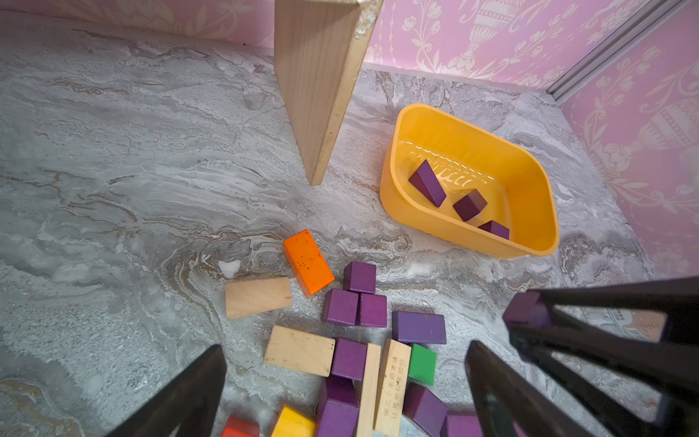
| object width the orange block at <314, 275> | 0.033 m |
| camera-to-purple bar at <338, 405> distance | 0.208 m |
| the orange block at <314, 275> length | 0.059 m |
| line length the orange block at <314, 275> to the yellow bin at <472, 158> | 0.311 m |
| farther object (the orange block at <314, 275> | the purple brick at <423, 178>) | The purple brick |
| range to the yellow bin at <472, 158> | 0.396 m |
